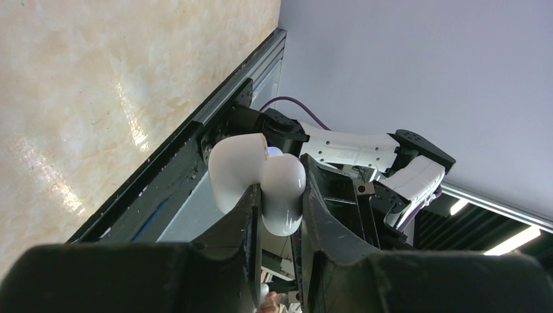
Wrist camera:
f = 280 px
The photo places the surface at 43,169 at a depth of twenty-two centimetres.
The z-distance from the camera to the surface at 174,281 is four centimetres.
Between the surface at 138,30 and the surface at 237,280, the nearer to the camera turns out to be the surface at 237,280.
